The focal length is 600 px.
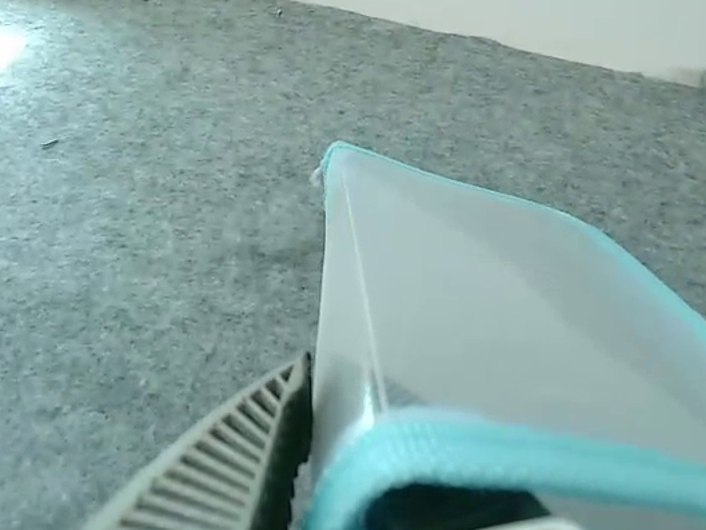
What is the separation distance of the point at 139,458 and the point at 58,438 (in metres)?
0.030

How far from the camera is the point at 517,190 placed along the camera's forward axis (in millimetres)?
317

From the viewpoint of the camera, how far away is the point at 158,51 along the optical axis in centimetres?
40.2

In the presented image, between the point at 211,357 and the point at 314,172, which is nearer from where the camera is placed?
the point at 211,357

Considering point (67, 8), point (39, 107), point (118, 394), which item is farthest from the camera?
point (67, 8)

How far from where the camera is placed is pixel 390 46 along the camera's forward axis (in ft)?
1.392

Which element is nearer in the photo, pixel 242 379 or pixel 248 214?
pixel 242 379

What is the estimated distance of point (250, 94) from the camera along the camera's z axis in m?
0.371

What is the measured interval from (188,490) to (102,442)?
14.0cm

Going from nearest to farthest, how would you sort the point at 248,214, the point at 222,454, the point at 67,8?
the point at 222,454 → the point at 248,214 → the point at 67,8

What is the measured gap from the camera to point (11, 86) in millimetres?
364

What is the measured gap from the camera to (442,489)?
8.7 centimetres

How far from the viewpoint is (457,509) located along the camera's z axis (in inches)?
3.30

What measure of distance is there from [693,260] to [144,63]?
337 millimetres

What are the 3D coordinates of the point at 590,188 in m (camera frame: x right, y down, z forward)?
(0.128, -0.041, 0.321)

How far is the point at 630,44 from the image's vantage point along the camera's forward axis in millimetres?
388

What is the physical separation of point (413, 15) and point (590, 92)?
0.443 feet

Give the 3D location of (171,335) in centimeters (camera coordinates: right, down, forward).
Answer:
(-7.2, 2.8, 24.1)

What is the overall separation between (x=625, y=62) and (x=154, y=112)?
0.301m

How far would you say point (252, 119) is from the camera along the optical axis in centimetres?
35.2

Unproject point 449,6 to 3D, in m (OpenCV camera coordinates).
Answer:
(0.066, -0.178, 0.417)

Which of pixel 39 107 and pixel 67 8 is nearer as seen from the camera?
pixel 39 107

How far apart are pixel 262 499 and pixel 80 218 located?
23.7 centimetres
